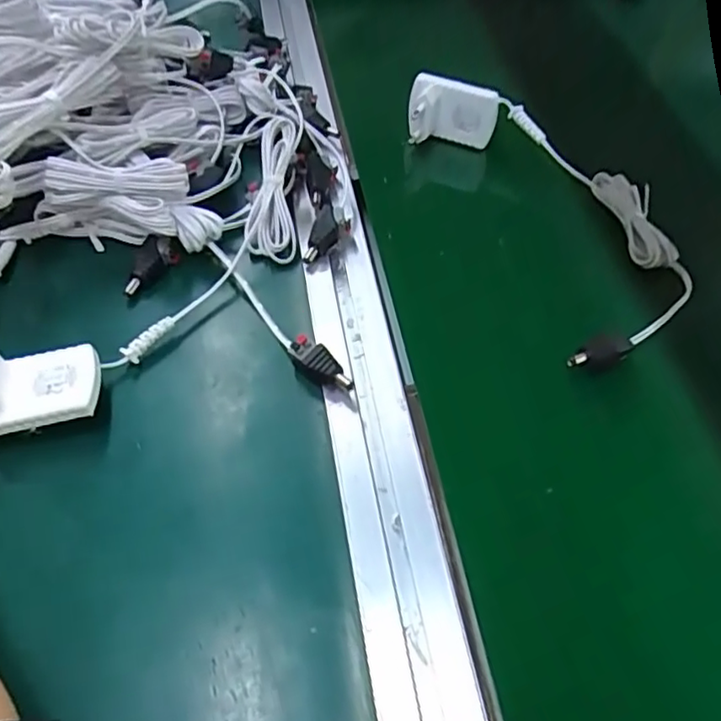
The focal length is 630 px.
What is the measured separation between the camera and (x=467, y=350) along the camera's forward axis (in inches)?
21.15

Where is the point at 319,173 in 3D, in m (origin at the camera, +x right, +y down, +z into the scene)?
(-0.026, -0.120, 0.406)

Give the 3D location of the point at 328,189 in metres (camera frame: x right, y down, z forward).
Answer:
(-0.020, -0.110, 0.404)

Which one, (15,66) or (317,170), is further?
(317,170)

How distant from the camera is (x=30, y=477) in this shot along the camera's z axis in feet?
0.956

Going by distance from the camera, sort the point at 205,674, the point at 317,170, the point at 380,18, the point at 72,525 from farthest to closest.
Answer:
the point at 380,18 > the point at 317,170 > the point at 72,525 > the point at 205,674

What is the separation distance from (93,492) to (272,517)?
84mm

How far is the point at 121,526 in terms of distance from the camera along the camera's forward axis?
0.278m

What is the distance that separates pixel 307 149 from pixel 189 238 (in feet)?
0.346

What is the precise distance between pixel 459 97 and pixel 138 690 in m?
0.389

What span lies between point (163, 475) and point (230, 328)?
3.57 inches

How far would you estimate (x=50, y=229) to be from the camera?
373 mm

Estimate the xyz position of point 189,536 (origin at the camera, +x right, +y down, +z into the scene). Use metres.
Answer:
(-0.075, 0.077, 0.277)

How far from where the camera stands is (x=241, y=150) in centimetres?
39.9

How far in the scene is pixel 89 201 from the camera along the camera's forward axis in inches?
13.98

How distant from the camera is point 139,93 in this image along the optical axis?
0.389 metres

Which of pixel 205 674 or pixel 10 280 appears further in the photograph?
pixel 10 280

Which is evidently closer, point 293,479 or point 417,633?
point 417,633

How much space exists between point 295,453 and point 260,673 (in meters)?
0.093

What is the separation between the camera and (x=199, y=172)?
1.247 ft

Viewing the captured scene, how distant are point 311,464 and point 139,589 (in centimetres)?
8.9

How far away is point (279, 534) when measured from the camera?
10.78 inches

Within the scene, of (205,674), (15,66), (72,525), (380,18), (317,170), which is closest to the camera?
(205,674)
